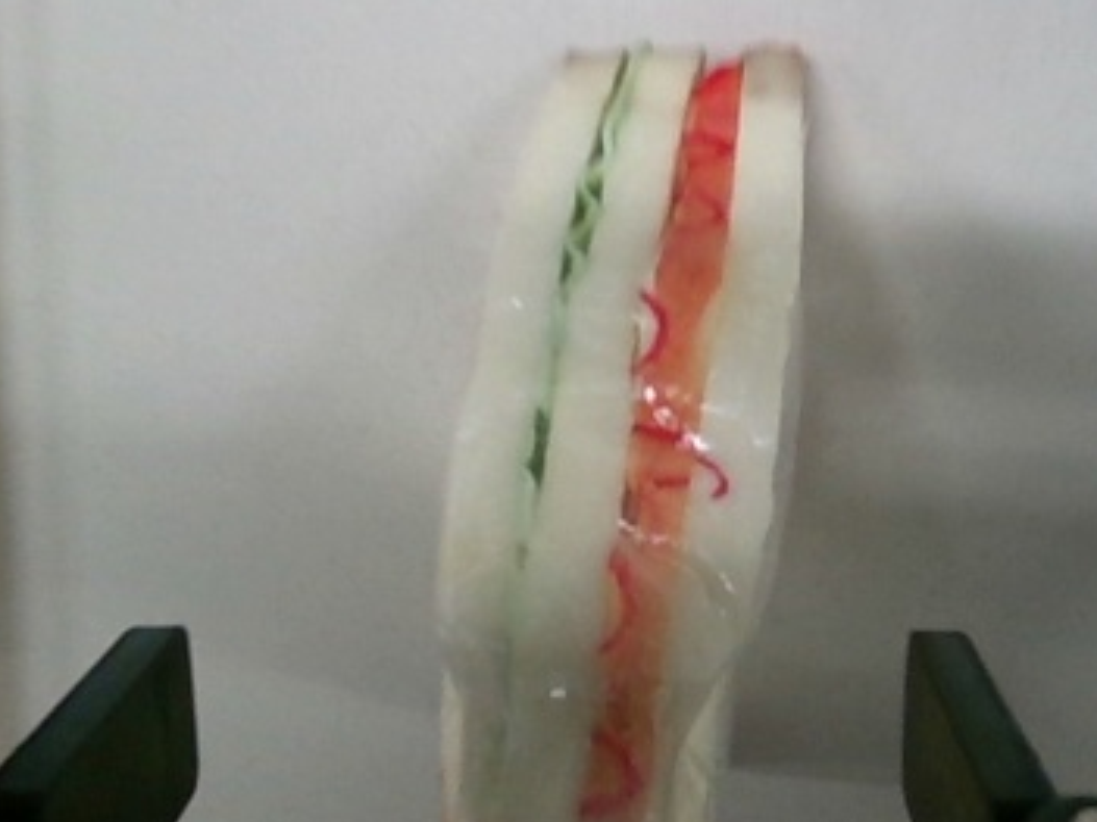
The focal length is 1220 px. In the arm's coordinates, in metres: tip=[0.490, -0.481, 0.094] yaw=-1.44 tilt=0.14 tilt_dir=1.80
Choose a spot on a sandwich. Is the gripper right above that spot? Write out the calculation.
Sandwich: pixel (623, 498)
Spot straight below the gripper: (559, 648)
Offset right in the picture: about 0.009 m
Offset up in the picture: about 0.020 m
Picture right, in the arm's axes = (cos(yaw), sin(yaw)) = (cos(-1.44), sin(-1.44)) = (0.130, -0.991)
Picture up, in the arm's axes = (-sin(yaw), cos(yaw)) = (0.991, 0.130)
Move = offset right * picture right + offset up * picture up = 0.009 * (0.130, -0.991) + 0.020 * (0.991, 0.130) = (0.021, -0.006) m
Goal = tip + move = (0.490, -0.481) + (0.021, -0.006) = (0.511, -0.487) m
Distance to move = sqrt(0.021^2 + (-0.006)^2) = 0.022 m
Lined up (within 0.02 m)? 0.022 >= 0.02, so no
